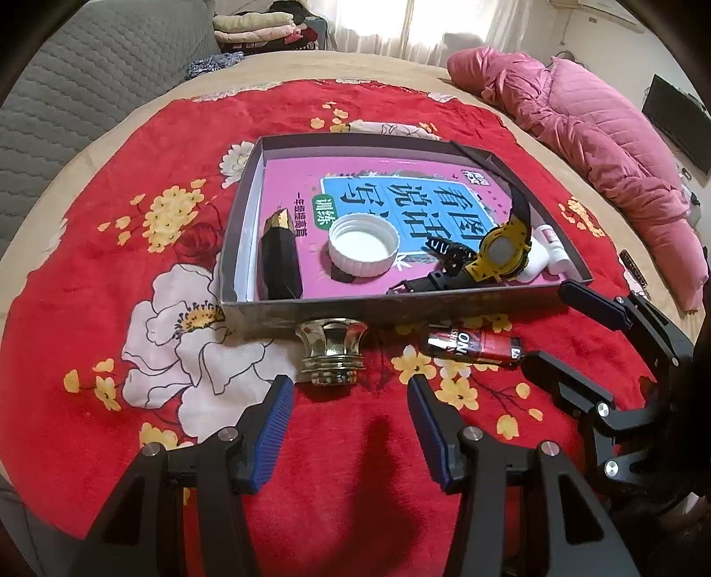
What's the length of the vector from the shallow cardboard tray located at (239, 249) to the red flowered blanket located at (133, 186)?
I'd say 21.5 centimetres.

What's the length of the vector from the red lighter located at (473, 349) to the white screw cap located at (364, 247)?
10.4 centimetres or so.

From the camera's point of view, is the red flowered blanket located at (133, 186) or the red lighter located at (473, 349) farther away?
It's the red flowered blanket.

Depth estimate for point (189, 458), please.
Maybe 6.5 centimetres.

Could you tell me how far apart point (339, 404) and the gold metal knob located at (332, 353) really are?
Estimated: 3.2 centimetres.

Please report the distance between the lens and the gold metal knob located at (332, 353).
Maybe 14.2 centimetres.

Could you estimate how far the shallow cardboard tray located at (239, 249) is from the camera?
That's 17.7 centimetres.

